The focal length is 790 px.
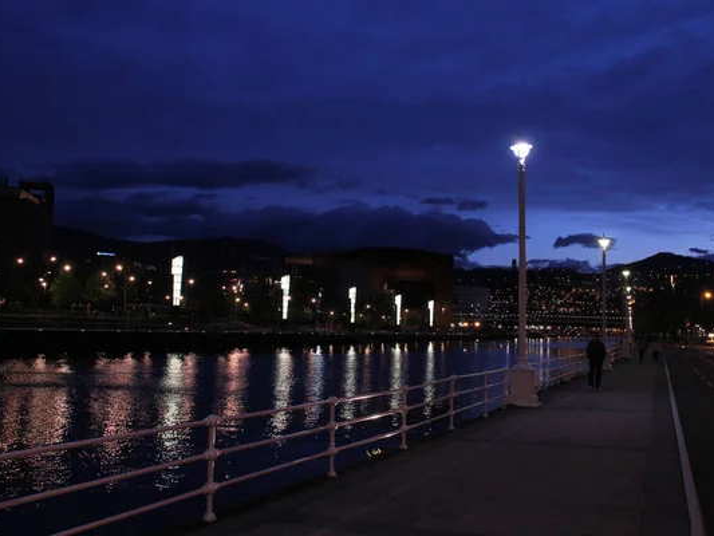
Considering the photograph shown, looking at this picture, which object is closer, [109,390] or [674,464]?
[674,464]

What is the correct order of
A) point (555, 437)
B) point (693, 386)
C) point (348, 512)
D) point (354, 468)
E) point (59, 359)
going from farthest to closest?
point (59, 359) > point (693, 386) > point (555, 437) > point (354, 468) > point (348, 512)

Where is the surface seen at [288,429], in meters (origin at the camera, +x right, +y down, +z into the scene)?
(-2.49, 5.87, 28.75)

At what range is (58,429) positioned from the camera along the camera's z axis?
1137 inches

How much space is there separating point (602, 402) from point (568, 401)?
3.26ft

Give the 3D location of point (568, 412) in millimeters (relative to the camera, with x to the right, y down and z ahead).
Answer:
(5582, 3799, 20902)

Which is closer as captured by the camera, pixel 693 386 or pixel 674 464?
pixel 674 464

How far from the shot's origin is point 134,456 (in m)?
22.8

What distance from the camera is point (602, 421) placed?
18.7 m

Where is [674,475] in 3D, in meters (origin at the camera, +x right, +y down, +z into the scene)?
(4.72, 3.08, 11.80)

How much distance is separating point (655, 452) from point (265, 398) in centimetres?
3088

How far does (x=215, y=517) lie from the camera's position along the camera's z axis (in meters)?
8.92

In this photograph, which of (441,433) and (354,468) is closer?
(354,468)

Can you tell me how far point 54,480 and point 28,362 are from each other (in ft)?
165

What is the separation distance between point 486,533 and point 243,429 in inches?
813

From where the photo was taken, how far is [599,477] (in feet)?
37.6

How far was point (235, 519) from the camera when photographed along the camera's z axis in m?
8.93

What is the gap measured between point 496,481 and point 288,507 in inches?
126

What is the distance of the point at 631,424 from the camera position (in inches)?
719

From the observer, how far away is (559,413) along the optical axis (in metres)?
20.6

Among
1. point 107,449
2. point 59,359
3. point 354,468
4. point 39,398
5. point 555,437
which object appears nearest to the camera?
point 354,468

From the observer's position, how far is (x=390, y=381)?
59.3 metres

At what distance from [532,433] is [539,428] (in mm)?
992
